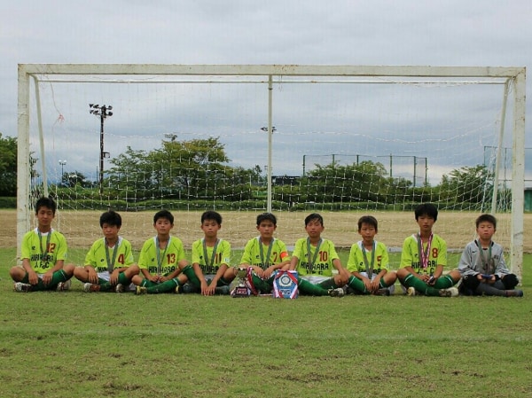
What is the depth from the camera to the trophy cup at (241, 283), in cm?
760.2
